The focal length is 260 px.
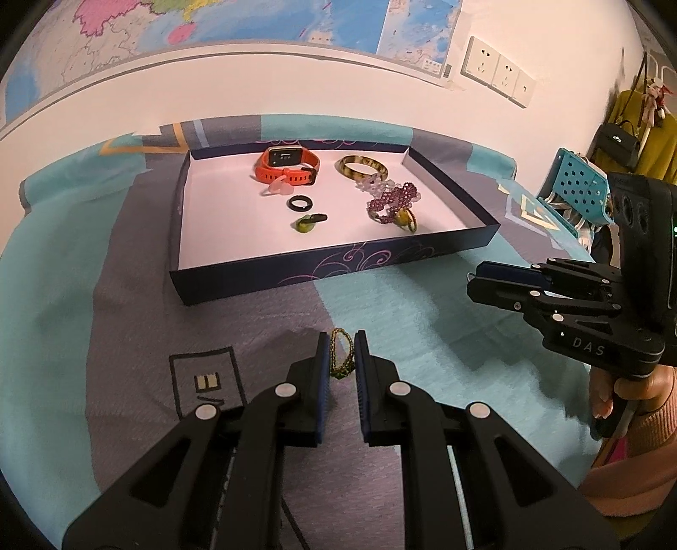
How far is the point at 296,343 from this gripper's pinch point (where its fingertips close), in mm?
30

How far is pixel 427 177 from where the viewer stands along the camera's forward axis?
1.053 feet

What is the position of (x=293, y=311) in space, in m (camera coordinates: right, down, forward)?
(-0.030, 0.024, 0.161)

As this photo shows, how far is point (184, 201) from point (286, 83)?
22.3cm

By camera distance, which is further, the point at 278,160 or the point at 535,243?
the point at 535,243

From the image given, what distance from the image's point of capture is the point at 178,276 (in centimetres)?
12.6

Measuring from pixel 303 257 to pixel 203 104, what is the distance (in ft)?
0.95

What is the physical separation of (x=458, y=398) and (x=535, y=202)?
50.7 centimetres

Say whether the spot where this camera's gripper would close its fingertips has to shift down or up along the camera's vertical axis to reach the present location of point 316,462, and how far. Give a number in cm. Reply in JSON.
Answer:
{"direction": "down", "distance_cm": 5.8}

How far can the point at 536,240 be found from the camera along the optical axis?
0.31 metres

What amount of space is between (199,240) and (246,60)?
258 millimetres

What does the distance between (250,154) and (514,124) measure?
2.010 ft

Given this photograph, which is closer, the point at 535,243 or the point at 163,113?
the point at 163,113

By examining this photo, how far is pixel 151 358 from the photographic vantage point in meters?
0.12

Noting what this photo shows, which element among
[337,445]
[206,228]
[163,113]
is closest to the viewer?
[337,445]

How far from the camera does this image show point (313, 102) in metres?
0.32

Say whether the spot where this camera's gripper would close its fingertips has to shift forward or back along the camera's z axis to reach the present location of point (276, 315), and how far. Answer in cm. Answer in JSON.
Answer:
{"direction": "forward", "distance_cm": 2.5}

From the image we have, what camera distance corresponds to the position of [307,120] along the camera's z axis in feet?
1.06

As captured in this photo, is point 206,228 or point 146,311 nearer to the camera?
point 146,311

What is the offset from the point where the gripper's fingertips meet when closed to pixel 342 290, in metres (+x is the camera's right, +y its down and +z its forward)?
(0.001, -0.023, 0.049)

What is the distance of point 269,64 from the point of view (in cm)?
25.3

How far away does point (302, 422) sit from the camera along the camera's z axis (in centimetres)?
6.8

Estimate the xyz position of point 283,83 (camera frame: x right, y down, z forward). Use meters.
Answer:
(-0.078, -0.260, 0.282)

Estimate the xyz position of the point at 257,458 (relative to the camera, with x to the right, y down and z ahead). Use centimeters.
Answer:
(-2.0, 4.5, 5.0)

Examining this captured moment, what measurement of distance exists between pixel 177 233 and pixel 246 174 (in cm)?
12.8

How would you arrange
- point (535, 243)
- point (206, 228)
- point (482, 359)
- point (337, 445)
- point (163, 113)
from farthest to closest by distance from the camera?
point (535, 243) → point (163, 113) → point (206, 228) → point (482, 359) → point (337, 445)

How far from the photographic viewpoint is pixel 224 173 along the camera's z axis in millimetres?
251
